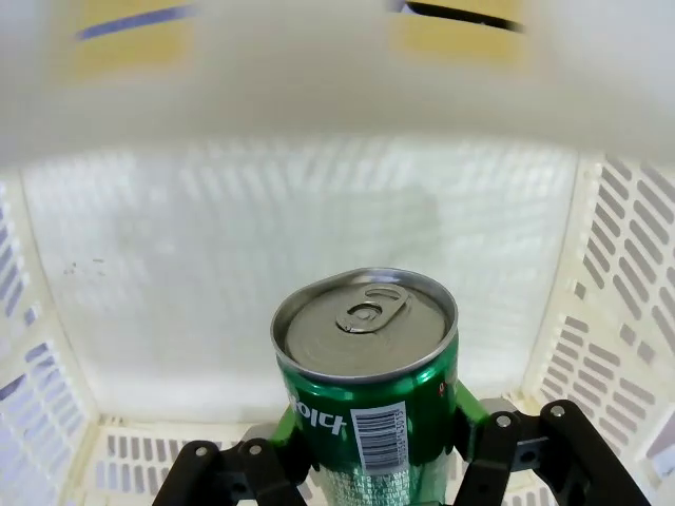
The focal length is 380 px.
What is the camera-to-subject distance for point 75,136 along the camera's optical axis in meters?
0.167

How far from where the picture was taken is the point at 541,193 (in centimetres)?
21.7

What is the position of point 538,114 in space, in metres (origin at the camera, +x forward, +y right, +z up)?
(0.193, 0.118, 0.086)

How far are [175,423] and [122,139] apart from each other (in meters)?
0.215

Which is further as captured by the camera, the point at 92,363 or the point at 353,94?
the point at 92,363

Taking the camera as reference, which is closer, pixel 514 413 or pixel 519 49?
pixel 514 413

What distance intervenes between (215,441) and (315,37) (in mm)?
274

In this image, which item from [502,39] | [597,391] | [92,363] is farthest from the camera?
[92,363]

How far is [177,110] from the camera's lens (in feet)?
0.563

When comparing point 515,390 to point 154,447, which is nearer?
point 154,447

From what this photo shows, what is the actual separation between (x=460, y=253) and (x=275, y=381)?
15.3 centimetres

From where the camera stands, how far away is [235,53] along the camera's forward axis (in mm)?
163

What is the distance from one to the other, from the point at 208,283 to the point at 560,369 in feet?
0.829

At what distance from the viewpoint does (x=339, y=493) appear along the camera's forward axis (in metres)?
0.105

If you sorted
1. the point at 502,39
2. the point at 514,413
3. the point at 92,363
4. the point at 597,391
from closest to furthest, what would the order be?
the point at 514,413
the point at 502,39
the point at 597,391
the point at 92,363

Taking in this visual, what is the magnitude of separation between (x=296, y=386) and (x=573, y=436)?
0.074m

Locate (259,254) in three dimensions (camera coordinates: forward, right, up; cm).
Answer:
(21.5, -4.5, 0.3)

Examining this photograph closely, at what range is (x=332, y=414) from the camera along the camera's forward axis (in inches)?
3.57

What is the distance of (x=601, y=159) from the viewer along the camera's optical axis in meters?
0.190

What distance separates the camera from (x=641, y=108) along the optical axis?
0.631 feet

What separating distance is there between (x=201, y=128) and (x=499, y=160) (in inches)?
6.53

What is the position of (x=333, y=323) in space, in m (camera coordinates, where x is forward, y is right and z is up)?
(0.103, -0.001, -0.017)

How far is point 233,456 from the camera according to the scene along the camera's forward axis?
94 mm
